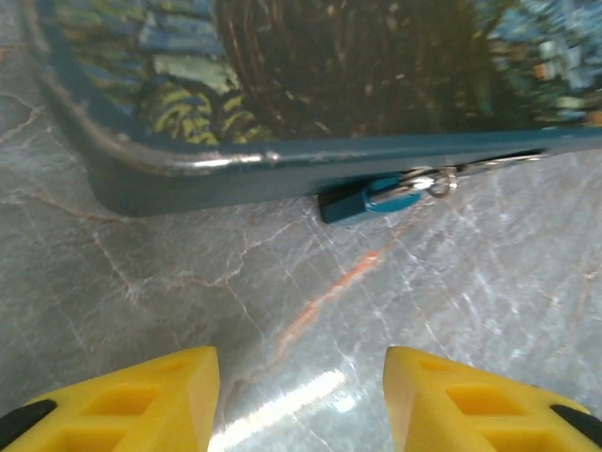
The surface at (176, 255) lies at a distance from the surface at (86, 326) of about 1.2 inches.
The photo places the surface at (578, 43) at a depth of 3.2 inches.
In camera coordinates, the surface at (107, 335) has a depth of 4.0 inches.
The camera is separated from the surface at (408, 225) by 6.1 inches.
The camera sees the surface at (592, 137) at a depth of 3.2 inches.
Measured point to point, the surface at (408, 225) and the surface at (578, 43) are 3.3 inches apart.
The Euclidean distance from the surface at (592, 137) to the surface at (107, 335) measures 5.1 inches.
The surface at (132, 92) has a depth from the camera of 1.5 inches.
